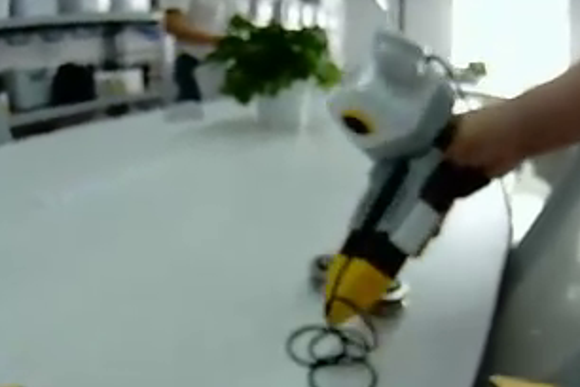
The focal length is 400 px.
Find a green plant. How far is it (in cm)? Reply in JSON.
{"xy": [266, 59], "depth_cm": 95.8}
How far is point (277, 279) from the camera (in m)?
0.368
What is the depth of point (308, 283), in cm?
35.9
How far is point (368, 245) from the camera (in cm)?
25.5
